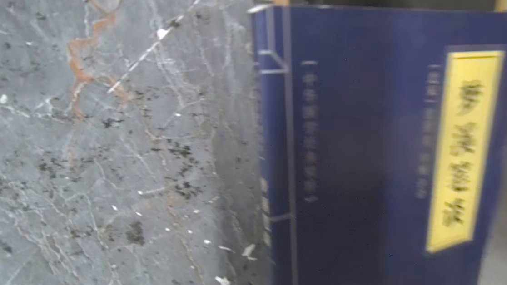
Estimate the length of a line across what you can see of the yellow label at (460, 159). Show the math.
Physical size ≈ 9.3 cm
Edge pixels: (449, 246), (476, 51)
Apparent size = sqrt((476 - 449)^2 + (246 - 51)^2) = 197 px
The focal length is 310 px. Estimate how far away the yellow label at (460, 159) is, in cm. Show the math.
Distance = focal length * physical size / apparent size = 310 * 9.3 / 197 = 14.6 cm
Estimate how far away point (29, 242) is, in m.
0.137
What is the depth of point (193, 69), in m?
0.157
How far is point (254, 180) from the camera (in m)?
0.191
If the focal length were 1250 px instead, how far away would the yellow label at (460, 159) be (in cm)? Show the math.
Distance = focal length * physical size / apparent size = 1250 * 9.3 / 197 = 59.0 cm
